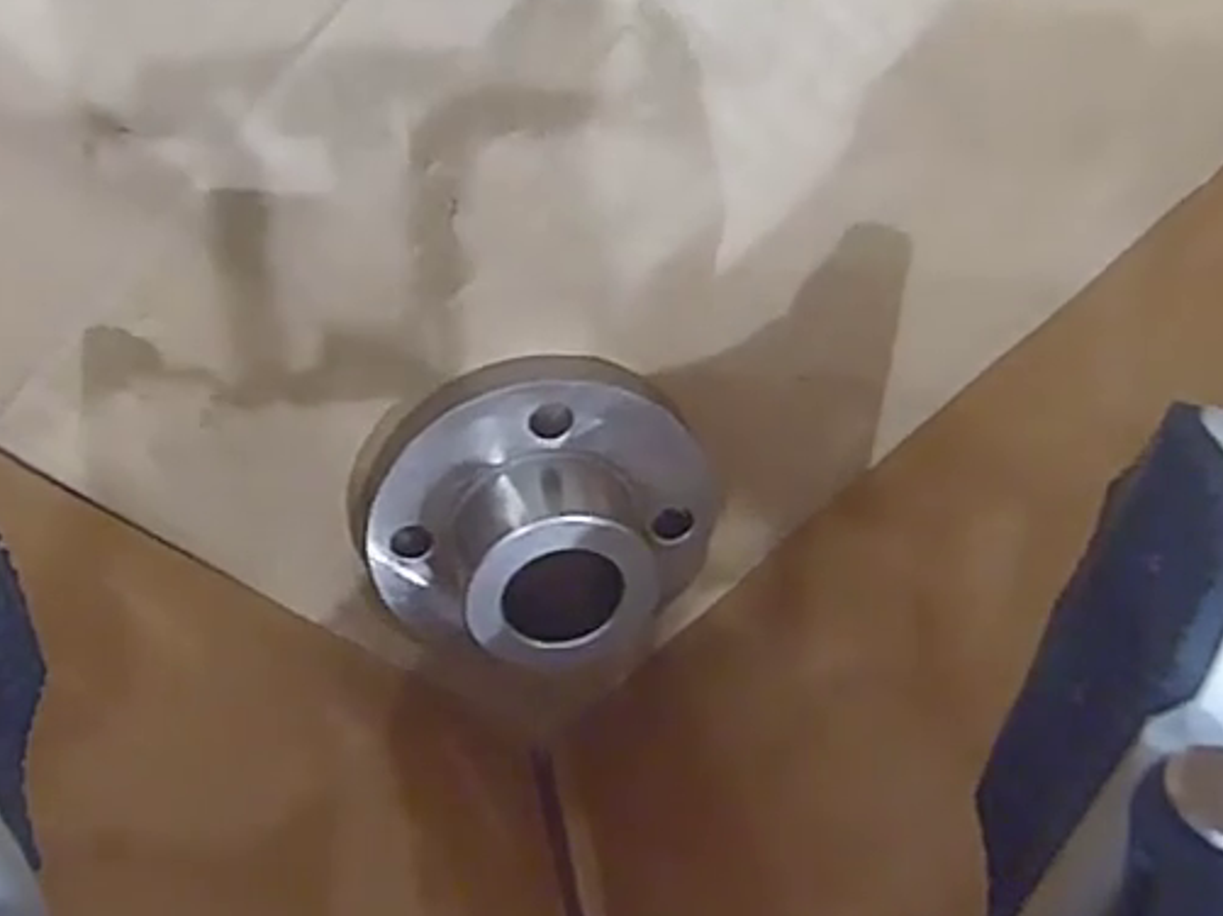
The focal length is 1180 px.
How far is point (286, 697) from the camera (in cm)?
21.3
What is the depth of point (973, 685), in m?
0.189
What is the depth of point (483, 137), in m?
0.177
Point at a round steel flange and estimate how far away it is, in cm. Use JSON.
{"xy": [539, 503], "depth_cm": 20.3}
